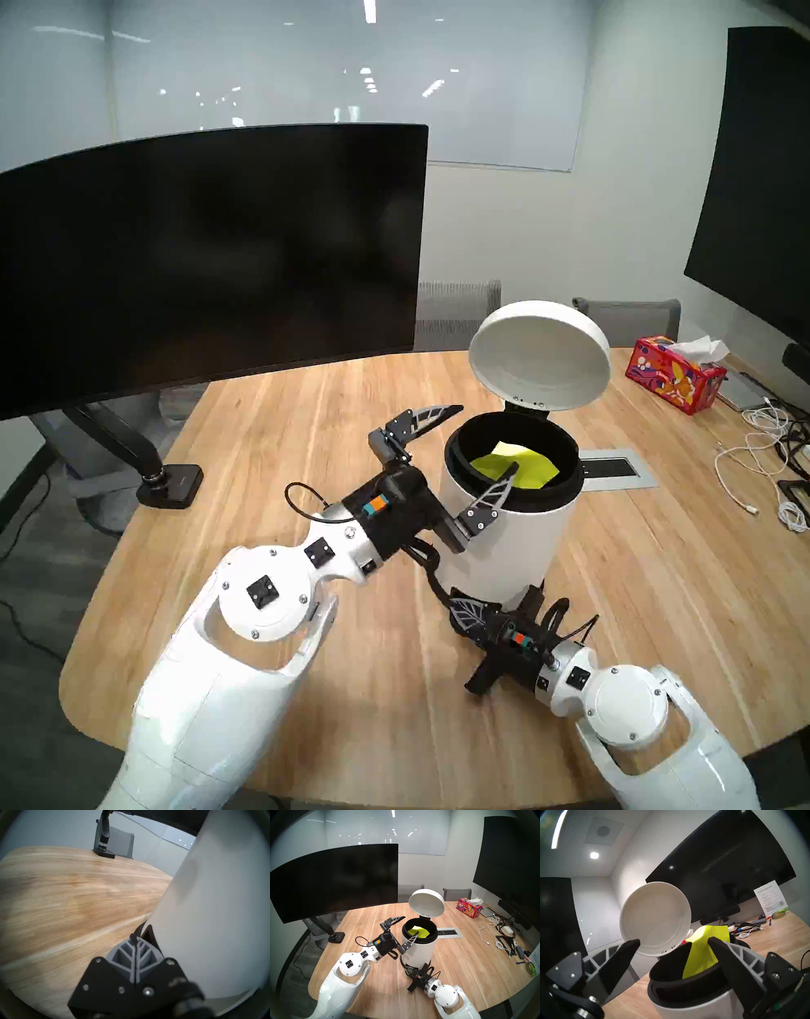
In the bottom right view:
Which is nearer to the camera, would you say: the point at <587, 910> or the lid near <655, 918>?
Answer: lid near <655, 918>
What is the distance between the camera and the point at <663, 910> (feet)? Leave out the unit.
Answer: 0.9
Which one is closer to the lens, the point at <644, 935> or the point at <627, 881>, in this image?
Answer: point at <644, 935>
